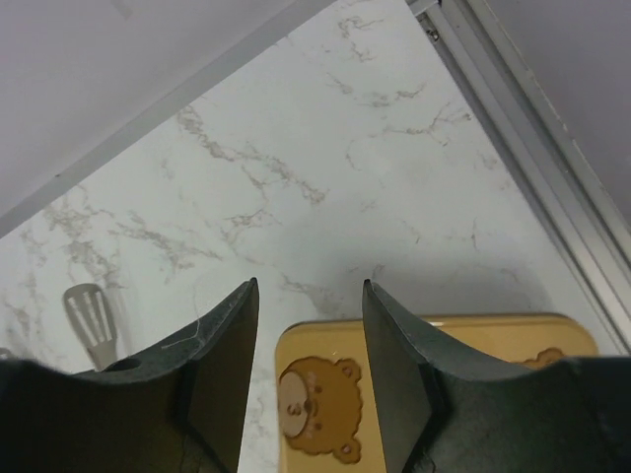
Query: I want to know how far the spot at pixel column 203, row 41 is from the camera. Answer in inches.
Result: 11.9 in.
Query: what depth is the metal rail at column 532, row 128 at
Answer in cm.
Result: Depth: 28.9 cm.
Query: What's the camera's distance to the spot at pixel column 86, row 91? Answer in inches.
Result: Maybe 11.4 in.
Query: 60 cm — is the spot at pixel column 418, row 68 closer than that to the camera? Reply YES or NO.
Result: YES
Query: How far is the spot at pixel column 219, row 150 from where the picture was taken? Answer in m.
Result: Estimated at 0.322 m.
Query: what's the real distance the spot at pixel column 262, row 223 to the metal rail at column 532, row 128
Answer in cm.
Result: approx 22.0 cm
